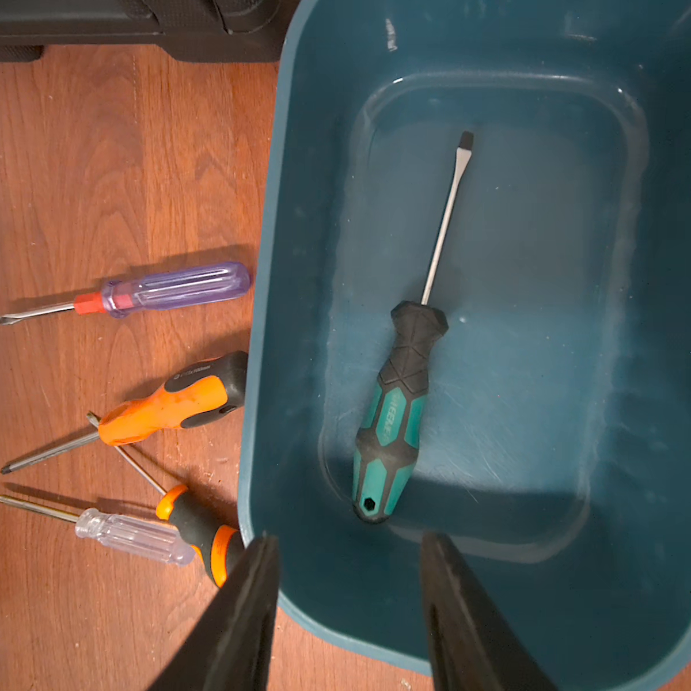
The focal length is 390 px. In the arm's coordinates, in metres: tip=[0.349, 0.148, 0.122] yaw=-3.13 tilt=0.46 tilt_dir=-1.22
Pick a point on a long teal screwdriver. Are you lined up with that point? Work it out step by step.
Long teal screwdriver: pixel (384, 459)
Spot straight below the gripper: (390, 457)
Error right in the image ≈ -0.002 m
Error up in the image ≈ -0.001 m
Image right, in the arm's axes = (cos(yaw), sin(yaw)) = (cos(-3.13), sin(-3.13)) = (-1.000, -0.012)
Image up, in the arm's axes = (-sin(yaw), cos(yaw)) = (0.012, -1.000)
Move = error right * image right + error up * image up = -0.002 * (-1.000, -0.012) + (-0.001) * (0.012, -1.000) = (0.002, 0.001) m
Goal = tip + move = (0.349, 0.148) + (0.002, 0.001) = (0.351, 0.149) m
Length of the move = sqrt(0.002^2 + 0.001^2) = 0.002 m
Lined up (within 0.02 m)? 0.002 < 0.02, so yes
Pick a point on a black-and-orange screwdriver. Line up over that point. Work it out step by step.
Black-and-orange screwdriver: pixel (216, 540)
Spot straight below the gripper: (390, 457)
Error right in the image ≈ -0.094 m
Error up in the image ≈ -0.052 m
Image right, in the arm's axes = (cos(yaw), sin(yaw)) = (cos(-3.13), sin(-3.13)) = (-1.000, -0.012)
Image up, in the arm's axes = (-sin(yaw), cos(yaw)) = (0.012, -1.000)
Move = error right * image right + error up * image up = -0.094 * (-1.000, -0.012) + (-0.052) * (0.012, -1.000) = (0.093, 0.053) m
Goal = tip + move = (0.349, 0.148) + (0.093, 0.053) = (0.442, 0.201) m
Length of the move = sqrt(0.093^2 + 0.053^2) = 0.107 m
Lined up to begin with (within 0.02 m)? 0.107 >= 0.02, so no
